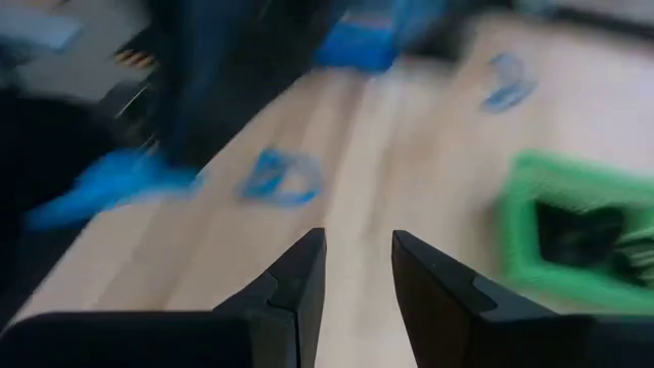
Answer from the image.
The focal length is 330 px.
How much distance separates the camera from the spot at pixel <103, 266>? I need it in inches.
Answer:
Around 9.8in.
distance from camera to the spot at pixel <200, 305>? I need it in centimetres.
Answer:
The depth is 24.1cm.
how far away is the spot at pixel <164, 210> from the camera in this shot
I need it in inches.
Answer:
Depth: 11.1in.
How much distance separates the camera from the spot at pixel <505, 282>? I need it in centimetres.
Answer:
Estimated at 27.6cm.
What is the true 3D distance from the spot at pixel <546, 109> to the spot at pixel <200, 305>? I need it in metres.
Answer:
That's roughly 0.445m.
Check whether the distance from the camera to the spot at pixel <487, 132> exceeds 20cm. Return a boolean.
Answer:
true
